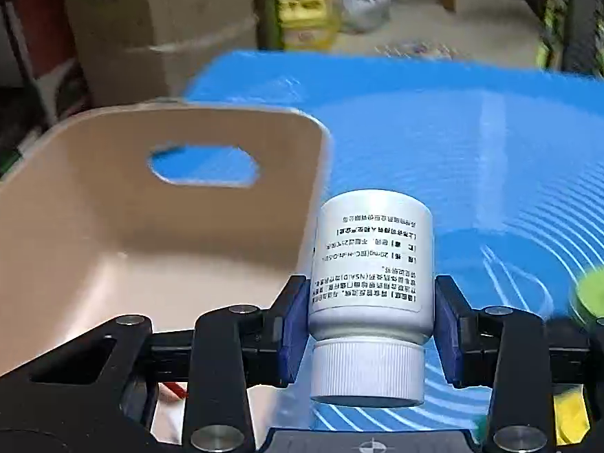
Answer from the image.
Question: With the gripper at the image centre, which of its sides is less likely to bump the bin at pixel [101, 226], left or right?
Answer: Right

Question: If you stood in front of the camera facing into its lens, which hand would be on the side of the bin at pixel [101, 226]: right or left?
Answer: Right

